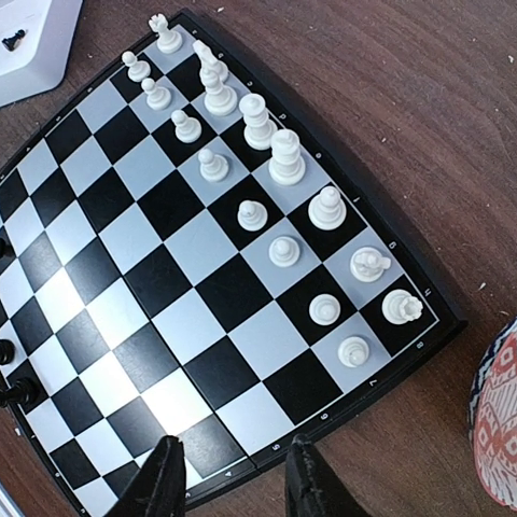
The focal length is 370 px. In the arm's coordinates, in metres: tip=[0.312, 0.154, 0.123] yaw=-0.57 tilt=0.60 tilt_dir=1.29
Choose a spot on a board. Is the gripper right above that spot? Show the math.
Board: pixel (150, 312)
Spot straight below the gripper: (269, 386)
Offset right in the image: about -0.066 m
Offset up in the image: about 0.040 m
Image right, in the arm's axes = (cos(yaw), sin(yaw)) = (cos(-0.57), sin(-0.57)) = (0.842, -0.540)
Image up, in the arm's axes = (-sin(yaw), cos(yaw)) = (0.540, 0.842)
Move = offset right * image right + offset up * image up = -0.066 * (0.842, -0.540) + 0.040 * (0.540, 0.842) = (-0.034, 0.069) m
Target = tip + move = (0.312, 0.154) + (-0.034, 0.069) = (0.278, 0.223) m
Length of the move = sqrt((-0.034)^2 + 0.069^2) = 0.077 m
Lined up (within 0.02 m)? 0.077 >= 0.02, so no
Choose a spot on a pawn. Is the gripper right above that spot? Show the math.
Pawn: pixel (214, 166)
Spot straight below the gripper: (269, 386)
Offset right in the image: about -0.024 m
Offset up in the image: about 0.117 m
Image right, in the arm's axes = (cos(yaw), sin(yaw)) = (cos(-0.57), sin(-0.57)) = (0.842, -0.540)
Image up, in the arm's axes = (-sin(yaw), cos(yaw)) = (0.540, 0.842)
Move = offset right * image right + offset up * image up = -0.024 * (0.842, -0.540) + 0.117 * (0.540, 0.842) = (0.043, 0.111) m
Target = tip + move = (0.312, 0.154) + (0.043, 0.111) = (0.355, 0.265) m
Length of the move = sqrt(0.043^2 + 0.111^2) = 0.119 m
Lined up (within 0.02 m)? 0.119 >= 0.02, so no
